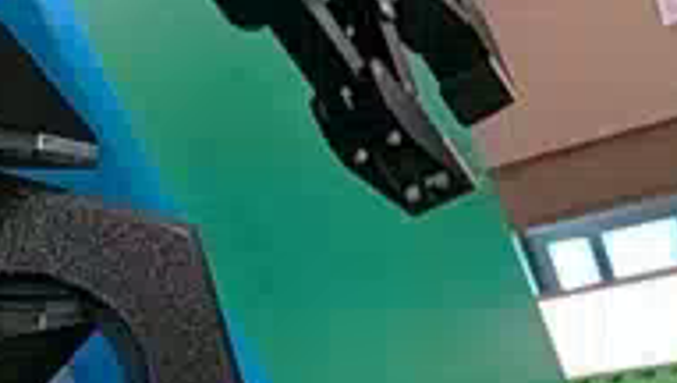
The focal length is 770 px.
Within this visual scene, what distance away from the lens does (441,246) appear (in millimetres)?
930

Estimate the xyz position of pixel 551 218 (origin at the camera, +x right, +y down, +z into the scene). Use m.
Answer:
(0.790, 0.099, 2.773)

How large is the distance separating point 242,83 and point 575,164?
2.169 metres

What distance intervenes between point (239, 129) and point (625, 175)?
2.205m

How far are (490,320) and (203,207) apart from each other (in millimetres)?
542

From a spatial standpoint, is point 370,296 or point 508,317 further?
point 508,317

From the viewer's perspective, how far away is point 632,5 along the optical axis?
2.270 meters

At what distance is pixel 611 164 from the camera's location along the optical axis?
257.2cm

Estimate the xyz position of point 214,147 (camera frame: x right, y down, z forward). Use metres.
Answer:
(-0.093, -0.033, 0.599)

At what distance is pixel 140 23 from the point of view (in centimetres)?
56.7

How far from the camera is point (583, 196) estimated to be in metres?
2.671

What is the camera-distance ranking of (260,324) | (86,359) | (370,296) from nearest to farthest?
(86,359), (260,324), (370,296)

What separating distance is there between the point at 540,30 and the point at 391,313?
6.170 feet

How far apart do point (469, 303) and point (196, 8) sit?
1.653 ft

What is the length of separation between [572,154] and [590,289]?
106.5 cm

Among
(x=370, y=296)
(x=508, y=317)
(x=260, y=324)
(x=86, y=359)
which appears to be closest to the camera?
(x=86, y=359)

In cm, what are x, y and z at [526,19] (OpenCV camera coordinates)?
(60.6, -55.0, 243.8)

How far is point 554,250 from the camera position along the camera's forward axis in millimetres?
3448

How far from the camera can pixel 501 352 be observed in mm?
985

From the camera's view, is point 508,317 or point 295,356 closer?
point 295,356

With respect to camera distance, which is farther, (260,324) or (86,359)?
(260,324)

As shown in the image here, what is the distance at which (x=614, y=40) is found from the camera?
91.78 inches

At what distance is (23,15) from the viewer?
33.7 centimetres
